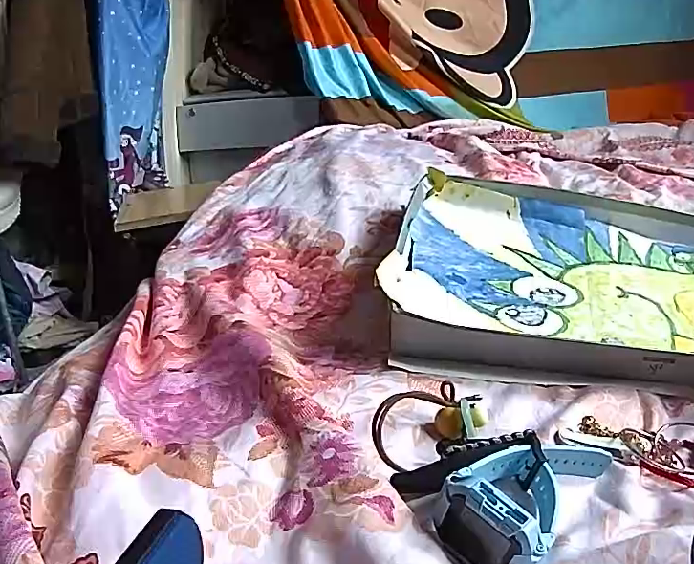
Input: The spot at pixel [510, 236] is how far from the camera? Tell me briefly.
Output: Close to 53.8 centimetres.
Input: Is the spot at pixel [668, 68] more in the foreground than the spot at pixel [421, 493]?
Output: no
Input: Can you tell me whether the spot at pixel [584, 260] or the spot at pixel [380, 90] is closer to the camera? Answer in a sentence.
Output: It's the spot at pixel [584, 260].
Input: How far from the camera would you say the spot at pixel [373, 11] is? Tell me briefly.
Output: Roughly 152.9 centimetres from the viewpoint.
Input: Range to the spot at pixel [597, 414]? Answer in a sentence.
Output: I'd estimate 32.8 centimetres.
